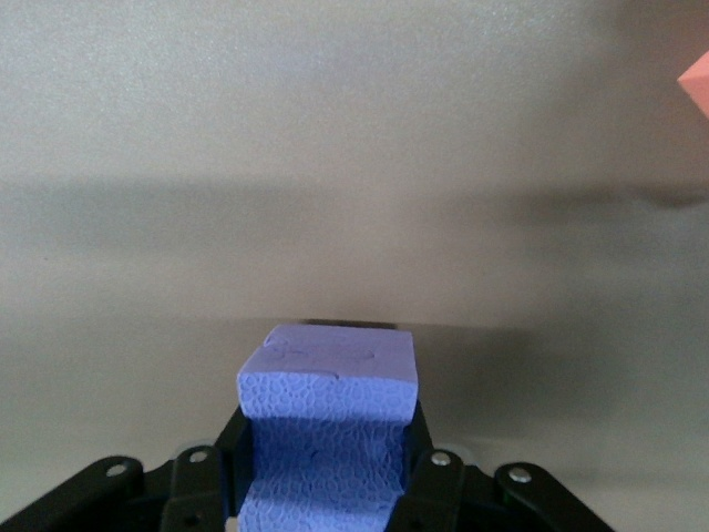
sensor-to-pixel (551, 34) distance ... 0.160 m
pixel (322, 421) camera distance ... 0.130 m
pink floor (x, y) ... can't see any pink floor
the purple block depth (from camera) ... 0.127 m
